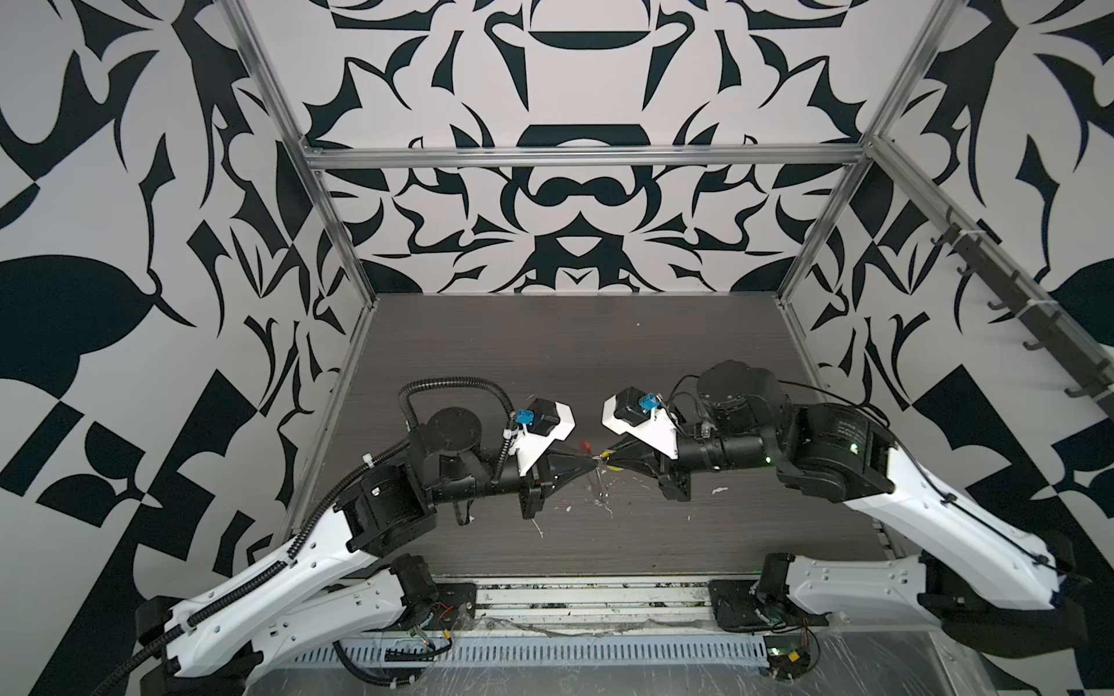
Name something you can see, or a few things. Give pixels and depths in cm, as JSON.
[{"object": "white slotted cable duct", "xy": [751, 648], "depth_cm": 71.4}]
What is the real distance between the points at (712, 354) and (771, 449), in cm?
73.9
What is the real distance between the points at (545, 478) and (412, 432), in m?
0.157
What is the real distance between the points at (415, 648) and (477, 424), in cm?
52.9
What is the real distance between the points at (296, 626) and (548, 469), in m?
0.354
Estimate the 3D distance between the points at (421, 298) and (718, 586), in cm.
100.5
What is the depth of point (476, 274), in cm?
122.2
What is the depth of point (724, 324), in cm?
120.2
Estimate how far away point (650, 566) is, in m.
0.794
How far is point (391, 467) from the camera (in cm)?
48.8
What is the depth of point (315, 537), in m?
0.443
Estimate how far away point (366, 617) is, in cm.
59.3
